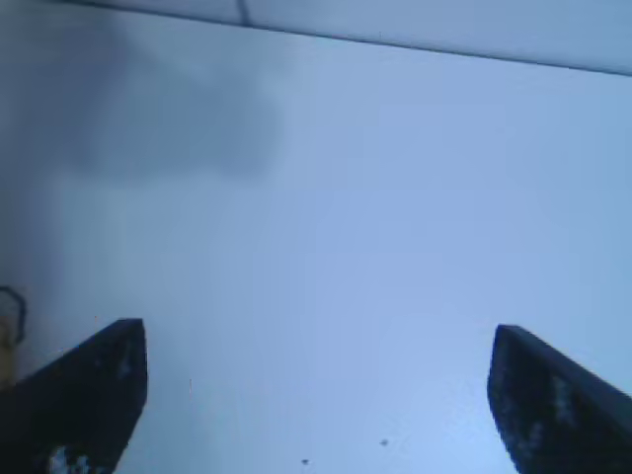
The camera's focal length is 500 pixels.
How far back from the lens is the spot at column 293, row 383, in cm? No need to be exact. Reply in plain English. The estimated depth of the spot at column 293, row 383 from the camera is 30 centimeters.
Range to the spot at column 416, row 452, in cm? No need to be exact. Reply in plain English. In camera coordinates, the spot at column 416, row 452 has a depth of 30 centimeters.
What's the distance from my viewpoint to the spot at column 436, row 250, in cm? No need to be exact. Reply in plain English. Along the camera's viewing axis, the spot at column 436, row 250 is 30 centimeters out.
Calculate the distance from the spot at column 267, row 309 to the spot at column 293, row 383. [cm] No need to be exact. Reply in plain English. Between the spot at column 267, row 309 and the spot at column 293, row 383, the distance is 5 centimeters.
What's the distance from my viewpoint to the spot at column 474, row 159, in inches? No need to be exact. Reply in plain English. The range from the camera to the spot at column 474, row 159 is 12 inches.
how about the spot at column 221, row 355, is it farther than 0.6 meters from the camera No
